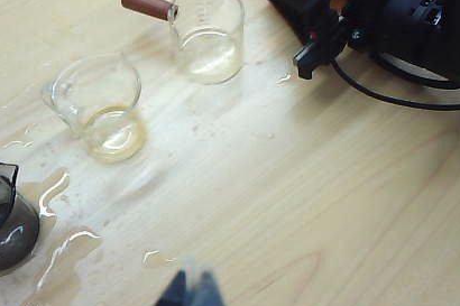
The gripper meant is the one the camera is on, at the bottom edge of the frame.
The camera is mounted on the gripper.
After going 50 cm forward, am I still short of the cup at 94,93? (yes/no)
Answer: no
Is the cup at 94,93 left or right of the gripper, and by how much?
Answer: left 11.4 cm
